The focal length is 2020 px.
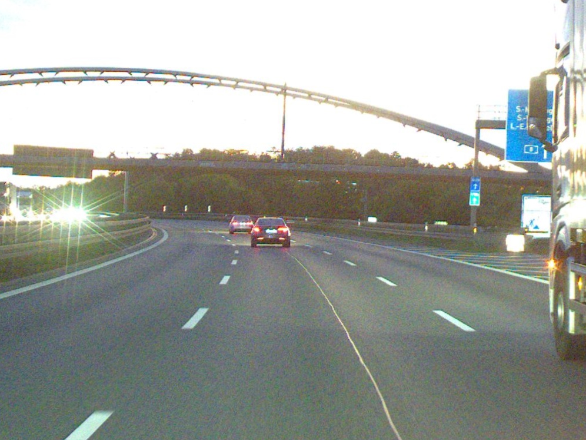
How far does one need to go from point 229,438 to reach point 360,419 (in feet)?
4.99

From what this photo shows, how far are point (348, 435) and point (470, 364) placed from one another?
260 inches

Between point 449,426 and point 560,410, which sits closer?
point 449,426

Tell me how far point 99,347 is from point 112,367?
307cm

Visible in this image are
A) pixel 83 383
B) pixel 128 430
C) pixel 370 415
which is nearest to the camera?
pixel 128 430

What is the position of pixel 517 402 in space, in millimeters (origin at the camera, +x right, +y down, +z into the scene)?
(1810, 1459, 16213)

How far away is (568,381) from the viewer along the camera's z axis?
713 inches

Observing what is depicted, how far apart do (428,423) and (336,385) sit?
330cm

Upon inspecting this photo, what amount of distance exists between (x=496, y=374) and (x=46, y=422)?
5682mm

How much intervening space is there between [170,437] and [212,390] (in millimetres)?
3703

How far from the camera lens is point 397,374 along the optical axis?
747 inches

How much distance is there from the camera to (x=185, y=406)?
16.0m

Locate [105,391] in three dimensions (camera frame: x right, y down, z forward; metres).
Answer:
(-1.59, 1.44, 17.08)

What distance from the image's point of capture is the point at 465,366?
19826mm

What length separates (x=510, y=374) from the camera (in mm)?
18939

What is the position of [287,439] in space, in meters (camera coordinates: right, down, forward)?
(-0.04, 1.45, 13.40)

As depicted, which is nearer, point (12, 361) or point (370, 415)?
point (370, 415)

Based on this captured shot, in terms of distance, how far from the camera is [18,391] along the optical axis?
17.1 metres

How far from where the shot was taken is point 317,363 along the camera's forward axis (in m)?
20.4

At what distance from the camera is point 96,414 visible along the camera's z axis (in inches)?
598

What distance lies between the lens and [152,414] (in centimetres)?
1527

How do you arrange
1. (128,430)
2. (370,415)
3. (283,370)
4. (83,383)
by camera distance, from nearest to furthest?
(128,430)
(370,415)
(83,383)
(283,370)

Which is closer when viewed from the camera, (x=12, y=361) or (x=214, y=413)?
(x=214, y=413)
